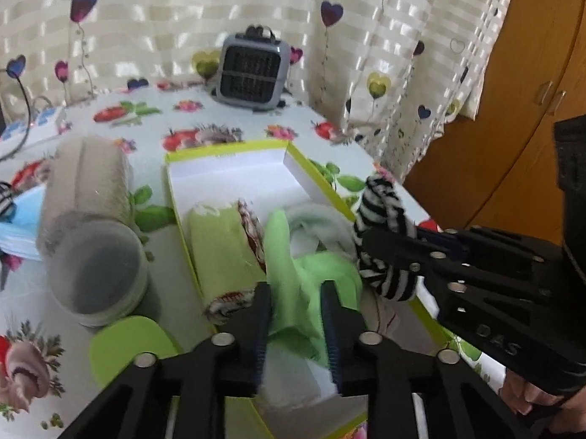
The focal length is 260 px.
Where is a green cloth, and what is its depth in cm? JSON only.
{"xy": [224, 259], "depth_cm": 15.7}
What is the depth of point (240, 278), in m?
0.15
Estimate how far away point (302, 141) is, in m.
0.39
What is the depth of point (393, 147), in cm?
90.8
